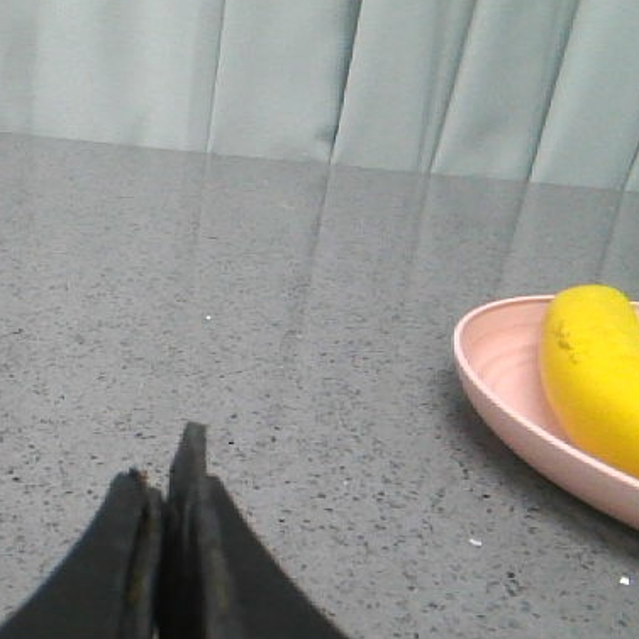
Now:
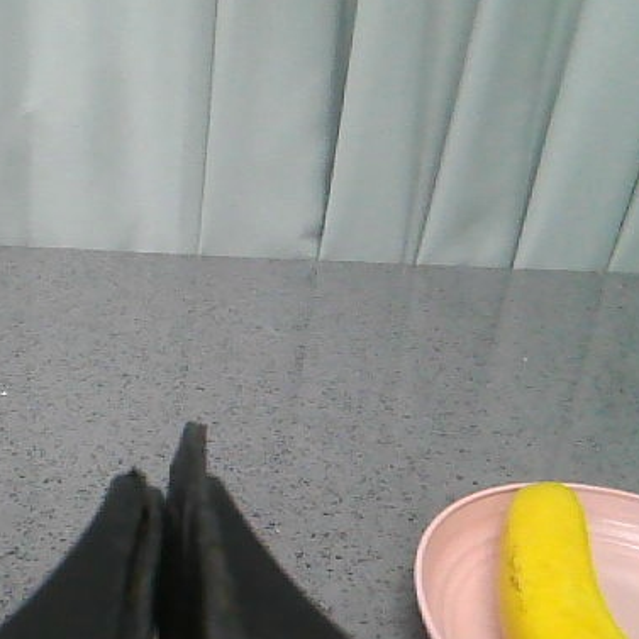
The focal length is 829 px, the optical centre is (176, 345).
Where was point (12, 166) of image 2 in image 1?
[18, 48]
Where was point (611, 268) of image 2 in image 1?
[628, 186]
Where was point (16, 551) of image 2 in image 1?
[17, 329]
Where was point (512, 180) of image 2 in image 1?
[531, 89]
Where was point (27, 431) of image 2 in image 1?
[30, 251]
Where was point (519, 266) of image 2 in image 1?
[535, 180]
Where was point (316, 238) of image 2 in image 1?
[329, 141]
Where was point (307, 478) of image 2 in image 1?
[328, 300]
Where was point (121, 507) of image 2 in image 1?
on the gripper
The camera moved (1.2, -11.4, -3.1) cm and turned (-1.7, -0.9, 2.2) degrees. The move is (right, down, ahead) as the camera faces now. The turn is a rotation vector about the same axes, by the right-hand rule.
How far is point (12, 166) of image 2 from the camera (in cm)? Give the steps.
Same point in image 1: (18, 48)
Lens distortion: small
Without the rotation = (18, 48) rotated by (1.7, 0.9, -2.2) degrees = (18, 27)
Parallax in y = 27 - 166 = -139 px
Pixels from centre = 27 - 345 = -318 px
Depth = (focal length · move down - pixels from centre · move ahead) / parallax = (829 · (-11.4) - (-318) · (-3.1)) / (-139) = (-9450.6 - 985.8) / (-139) = -10436.4 / (-139) = 75.1 cm
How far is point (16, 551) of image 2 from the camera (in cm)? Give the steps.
Same point in image 1: (17, 329)
Lens distortion: small
Without the rotation = (17, 329) rotated by (1.7, 0.9, -2.2) degrees = (29, 310)
Parallax in y = 310 - 551 = -241 px
Pixels from centre = 310 - 345 = -35 px
Depth = (focal length · move down - pixels from centre · move ahead) / parallax = (829 · (-11.4) - (-35) · (-3.1)) / (-241) = (-9450.6 - 108.5) / (-241) = -9559.1 / (-241) = 39.7 cm
